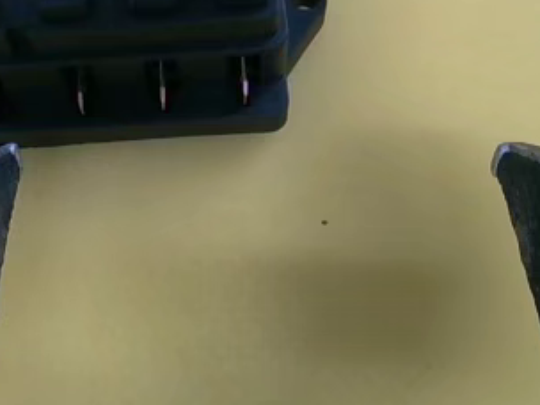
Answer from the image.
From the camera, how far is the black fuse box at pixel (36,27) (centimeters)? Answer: Roughly 10.7 centimeters.
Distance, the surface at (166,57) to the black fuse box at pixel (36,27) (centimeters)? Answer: 2.1 centimeters or so.
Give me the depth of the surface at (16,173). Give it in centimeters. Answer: That's 10.1 centimeters.
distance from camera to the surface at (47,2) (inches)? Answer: Somewhere near 4.1 inches.
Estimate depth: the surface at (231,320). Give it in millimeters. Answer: It's 120 millimeters away.
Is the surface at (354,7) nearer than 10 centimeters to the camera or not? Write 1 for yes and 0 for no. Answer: 0
